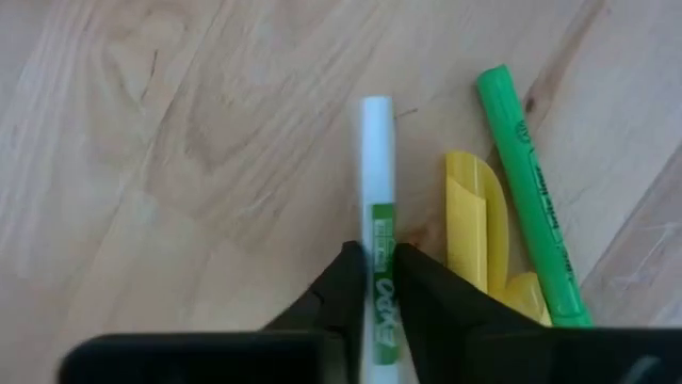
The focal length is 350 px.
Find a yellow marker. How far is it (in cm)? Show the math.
Location: (474, 202)
Edges: (447, 259), (508, 235)
Span in the image = √((508 - 447)² + (259 - 235)²) = 66 px
True span ≈ 1.9 cm
Depth = focal length · true span / span in the image = 350 · 1.9 / 66 = 10.1 cm
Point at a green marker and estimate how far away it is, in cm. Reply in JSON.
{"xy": [538, 220], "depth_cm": 9.8}
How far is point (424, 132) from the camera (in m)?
0.105
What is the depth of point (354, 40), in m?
0.102
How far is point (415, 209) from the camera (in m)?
0.107
